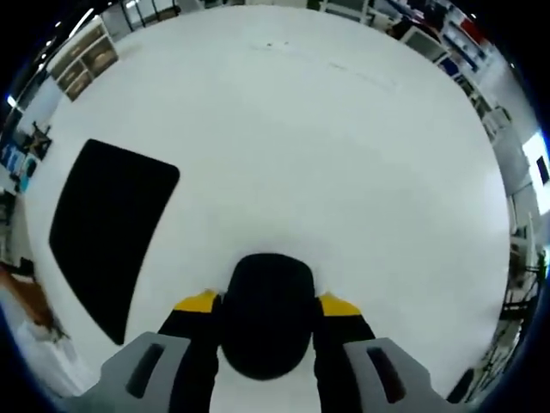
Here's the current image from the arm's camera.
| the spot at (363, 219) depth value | 13.8 centimetres |
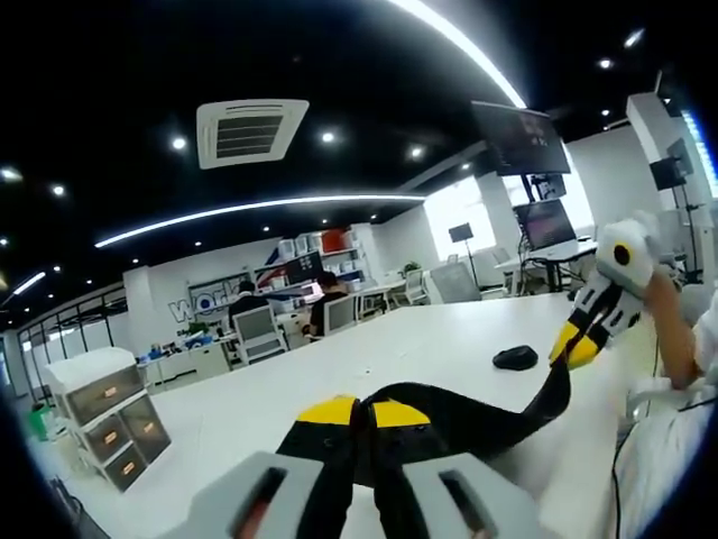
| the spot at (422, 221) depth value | 583.3 centimetres |
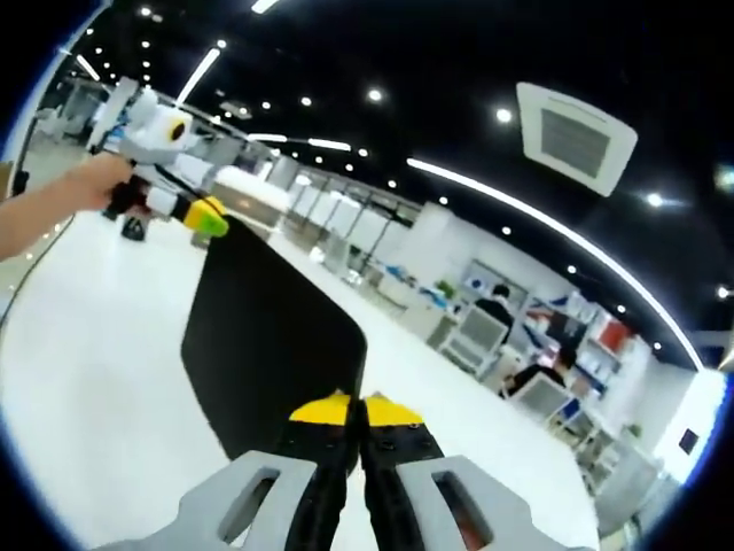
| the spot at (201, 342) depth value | 22.4 centimetres |
